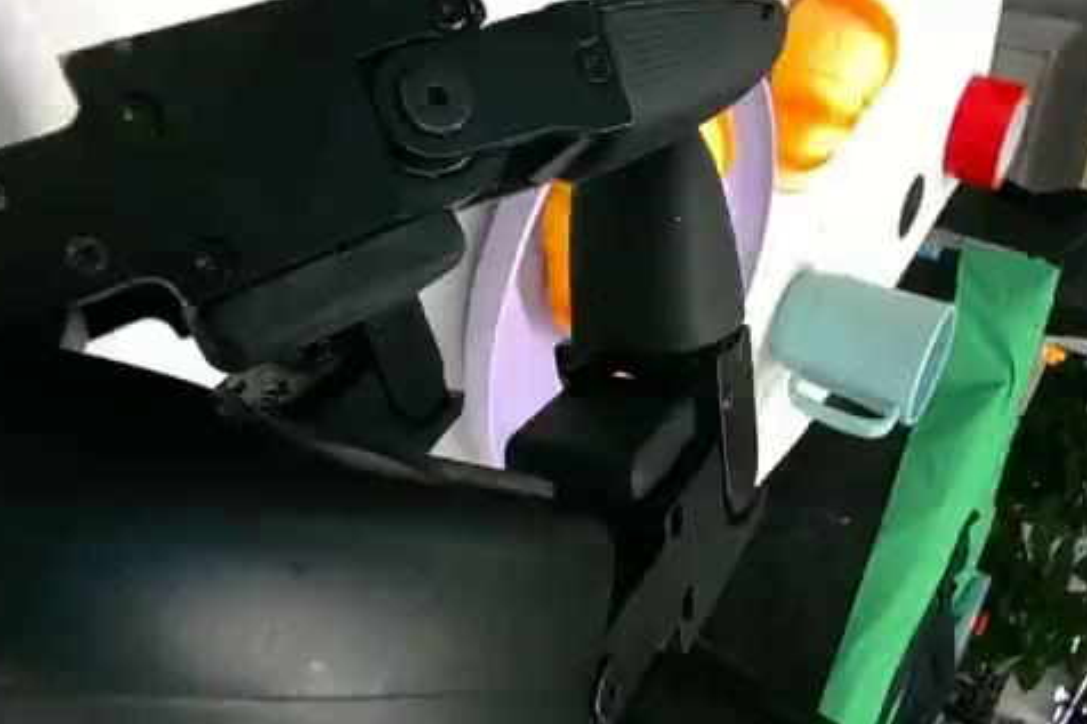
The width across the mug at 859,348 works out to 0.116 metres.
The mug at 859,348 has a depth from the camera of 0.537 metres.
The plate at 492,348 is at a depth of 0.268 metres.
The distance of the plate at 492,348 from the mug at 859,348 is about 0.323 metres.
